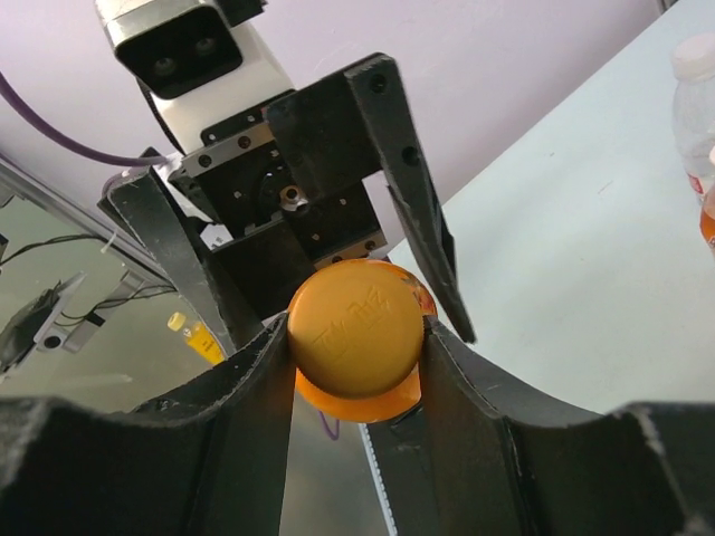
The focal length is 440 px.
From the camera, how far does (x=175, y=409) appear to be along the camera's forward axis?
0.07 metres

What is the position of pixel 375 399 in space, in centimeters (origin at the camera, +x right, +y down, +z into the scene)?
(0.4, 4.0, 13.7)

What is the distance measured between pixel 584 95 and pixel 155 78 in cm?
77.6

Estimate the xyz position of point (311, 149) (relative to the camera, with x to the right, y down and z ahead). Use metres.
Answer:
(-0.023, -0.055, 0.196)

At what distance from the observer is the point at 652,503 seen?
0.106 feet

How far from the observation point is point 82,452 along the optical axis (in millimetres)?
38

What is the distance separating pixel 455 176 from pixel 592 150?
0.891 ft

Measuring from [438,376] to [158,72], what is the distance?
16.1cm

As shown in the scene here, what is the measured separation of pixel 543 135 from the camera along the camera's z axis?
0.76 meters

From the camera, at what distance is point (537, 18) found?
2.477 ft

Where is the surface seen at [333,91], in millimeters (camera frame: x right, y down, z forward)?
(-12, -77, 187)

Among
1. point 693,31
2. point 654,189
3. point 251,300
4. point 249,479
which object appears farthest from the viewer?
point 693,31

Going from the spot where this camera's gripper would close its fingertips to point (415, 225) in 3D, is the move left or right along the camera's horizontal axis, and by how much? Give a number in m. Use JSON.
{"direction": "right", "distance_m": 0.023}

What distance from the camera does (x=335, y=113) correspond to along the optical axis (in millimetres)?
191

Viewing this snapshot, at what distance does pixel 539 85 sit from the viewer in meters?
0.82

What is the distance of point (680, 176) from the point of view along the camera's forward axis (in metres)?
0.53

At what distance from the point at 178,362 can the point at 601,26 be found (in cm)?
105.8

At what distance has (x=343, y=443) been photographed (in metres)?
0.63

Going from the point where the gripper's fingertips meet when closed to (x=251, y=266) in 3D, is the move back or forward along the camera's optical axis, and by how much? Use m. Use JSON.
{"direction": "forward", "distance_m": 0.071}

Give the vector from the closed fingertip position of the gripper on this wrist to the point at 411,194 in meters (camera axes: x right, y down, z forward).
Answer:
(0.021, -0.048, 0.030)

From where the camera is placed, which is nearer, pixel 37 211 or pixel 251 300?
pixel 251 300

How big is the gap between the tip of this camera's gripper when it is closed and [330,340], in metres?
0.03

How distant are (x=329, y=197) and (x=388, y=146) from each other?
0.142 ft

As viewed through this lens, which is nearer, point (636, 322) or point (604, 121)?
point (636, 322)

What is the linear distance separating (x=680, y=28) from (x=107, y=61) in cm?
89.3

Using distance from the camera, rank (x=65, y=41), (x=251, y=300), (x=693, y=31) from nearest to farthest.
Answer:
(x=251, y=300) < (x=65, y=41) < (x=693, y=31)
